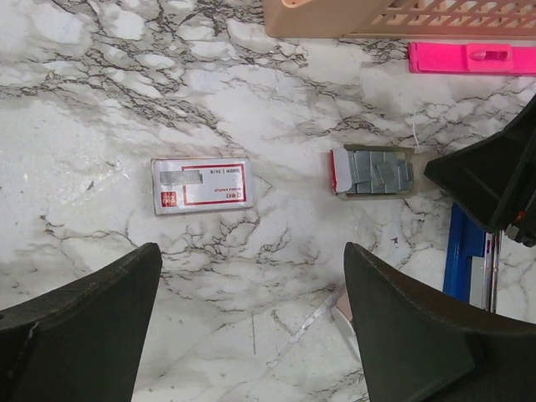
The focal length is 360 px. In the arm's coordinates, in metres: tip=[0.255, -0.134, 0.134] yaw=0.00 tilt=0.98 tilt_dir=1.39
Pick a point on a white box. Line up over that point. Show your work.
White box: pixel (199, 184)
Spot straight below the gripper: (213, 244)
Offset right in the picture ~ -0.012 m
Offset up in the picture ~ 0.041 m
Picture right, in the arm's axes = (cos(yaw), sin(yaw)) = (cos(0.00), sin(0.00)) = (1.000, 0.000)
Picture up, in the arm's axes = (-sin(yaw), cos(yaw)) = (0.000, 1.000)
Move = offset right * picture right + offset up * picture up = -0.012 * (1.000, 0.000) + 0.041 * (0.000, 1.000) = (-0.012, 0.041) m
New position = tip + move = (0.255, -0.134) + (-0.012, 0.041) = (0.243, -0.093) m
Distance to move = sqrt((-0.012)**2 + 0.041**2) = 0.043 m
Lined up to begin with (within 0.02 m)? 0.043 >= 0.02, so no
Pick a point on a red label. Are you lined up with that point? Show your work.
Red label: pixel (167, 194)
Spot straight below the gripper: (213, 244)
Offset right in the picture ~ -0.033 m
Offset up in the picture ~ 0.033 m
Picture right, in the arm's axes = (cos(yaw), sin(yaw)) = (cos(0.00), sin(0.00)) = (1.000, 0.000)
Picture up, in the arm's axes = (-sin(yaw), cos(yaw)) = (0.000, 1.000)
Move = offset right * picture right + offset up * picture up = -0.033 * (1.000, 0.000) + 0.033 * (0.000, 1.000) = (-0.033, 0.033) m
New position = tip + move = (0.255, -0.134) + (-0.033, 0.033) = (0.222, -0.101) m
Distance to move = sqrt((-0.033)**2 + 0.033**2) = 0.047 m
Lined up (within 0.02 m)? 0.047 >= 0.02, so no
